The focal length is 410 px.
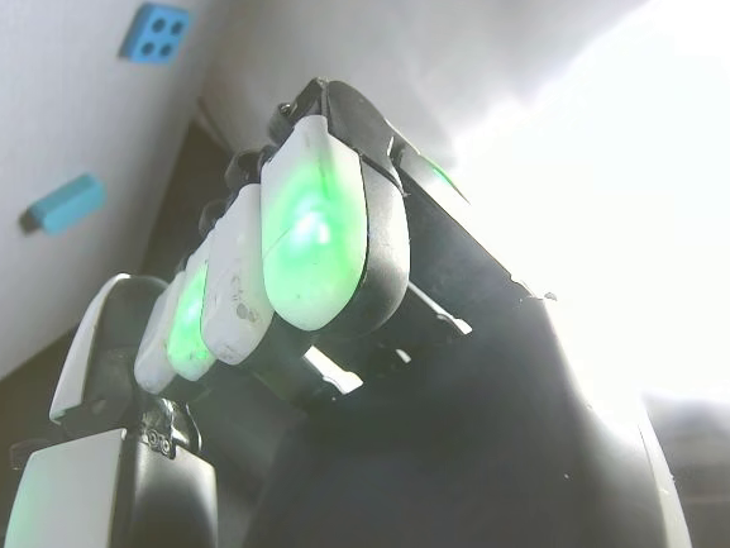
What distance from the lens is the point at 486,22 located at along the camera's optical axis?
381 millimetres

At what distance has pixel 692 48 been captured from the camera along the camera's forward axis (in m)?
0.352

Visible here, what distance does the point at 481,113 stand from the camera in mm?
425

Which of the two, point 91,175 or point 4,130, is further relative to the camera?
point 91,175

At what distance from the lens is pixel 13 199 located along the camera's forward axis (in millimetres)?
330

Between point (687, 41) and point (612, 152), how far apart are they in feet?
0.348

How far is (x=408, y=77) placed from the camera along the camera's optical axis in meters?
0.420

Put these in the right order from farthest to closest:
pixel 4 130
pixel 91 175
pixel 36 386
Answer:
pixel 36 386 → pixel 91 175 → pixel 4 130

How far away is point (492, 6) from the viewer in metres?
0.373

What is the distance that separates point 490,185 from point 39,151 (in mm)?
409

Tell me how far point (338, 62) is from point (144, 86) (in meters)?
0.181

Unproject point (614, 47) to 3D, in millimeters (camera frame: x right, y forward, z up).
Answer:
(220, 369, 200)

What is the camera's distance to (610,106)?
1.303 feet

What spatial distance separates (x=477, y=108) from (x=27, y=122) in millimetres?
370

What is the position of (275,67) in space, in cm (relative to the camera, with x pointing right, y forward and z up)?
(-9.4, 45.4, 21.6)

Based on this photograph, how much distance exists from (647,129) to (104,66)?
466mm

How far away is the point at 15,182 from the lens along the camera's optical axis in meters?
0.319

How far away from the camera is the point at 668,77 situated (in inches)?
14.55

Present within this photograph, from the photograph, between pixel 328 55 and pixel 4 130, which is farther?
pixel 328 55

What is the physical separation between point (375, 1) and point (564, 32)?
171 millimetres

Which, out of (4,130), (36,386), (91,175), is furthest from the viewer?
(36,386)

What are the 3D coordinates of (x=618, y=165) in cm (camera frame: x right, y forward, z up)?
(26.1, 42.7, 11.2)

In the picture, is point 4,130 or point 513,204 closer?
point 4,130
